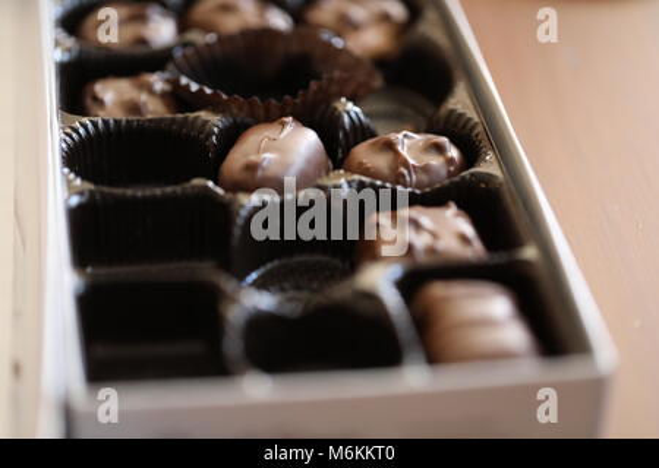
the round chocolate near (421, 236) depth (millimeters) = 356
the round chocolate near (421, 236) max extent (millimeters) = 27
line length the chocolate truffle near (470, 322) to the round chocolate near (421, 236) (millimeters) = 34
